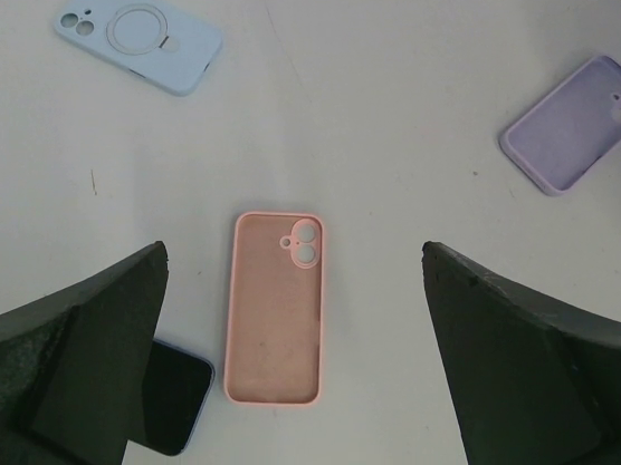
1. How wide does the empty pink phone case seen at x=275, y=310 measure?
7.5 cm
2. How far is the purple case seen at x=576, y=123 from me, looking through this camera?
40.4 cm
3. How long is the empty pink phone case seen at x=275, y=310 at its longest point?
15.2 cm
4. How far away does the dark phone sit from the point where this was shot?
32.7 cm
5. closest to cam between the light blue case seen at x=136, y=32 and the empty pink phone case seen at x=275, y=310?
The empty pink phone case
